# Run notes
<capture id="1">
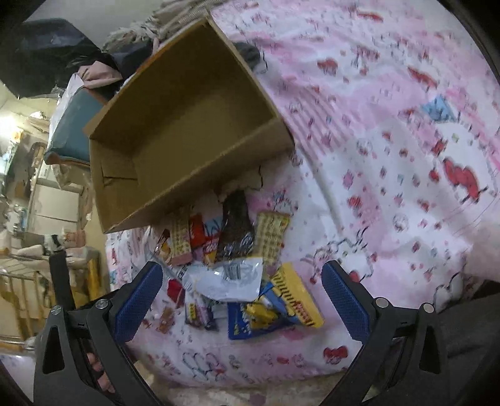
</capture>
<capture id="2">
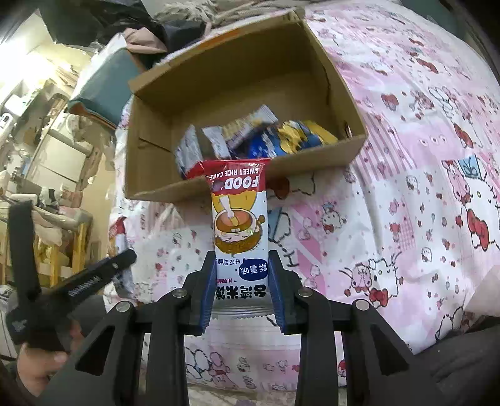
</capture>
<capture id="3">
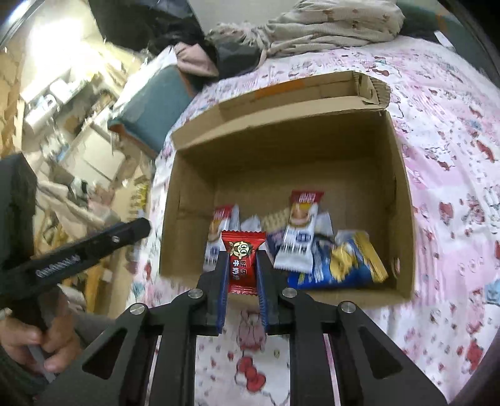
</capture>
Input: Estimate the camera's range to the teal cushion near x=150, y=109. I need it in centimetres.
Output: ~53.1 cm
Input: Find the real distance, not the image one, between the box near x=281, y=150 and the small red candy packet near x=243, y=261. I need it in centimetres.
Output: ~17.5 cm
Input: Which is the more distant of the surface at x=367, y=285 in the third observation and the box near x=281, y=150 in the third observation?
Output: The box near x=281, y=150 in the third observation
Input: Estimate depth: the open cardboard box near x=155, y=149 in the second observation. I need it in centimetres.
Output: ~28.5 cm
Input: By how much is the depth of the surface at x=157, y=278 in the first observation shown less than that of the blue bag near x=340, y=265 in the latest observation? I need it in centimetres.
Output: 6.8 cm
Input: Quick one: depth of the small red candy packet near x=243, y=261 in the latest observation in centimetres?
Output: ~11.4 cm
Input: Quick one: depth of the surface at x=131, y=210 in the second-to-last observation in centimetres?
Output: ~33.9 cm
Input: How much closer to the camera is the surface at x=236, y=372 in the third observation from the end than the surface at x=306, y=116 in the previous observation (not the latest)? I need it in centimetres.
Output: 5.6 cm
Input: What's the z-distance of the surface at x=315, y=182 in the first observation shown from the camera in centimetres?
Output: ~19.3 cm
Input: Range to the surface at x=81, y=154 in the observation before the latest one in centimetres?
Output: ~192.5 cm
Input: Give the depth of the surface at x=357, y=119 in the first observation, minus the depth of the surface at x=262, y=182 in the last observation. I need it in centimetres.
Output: -12.8 cm
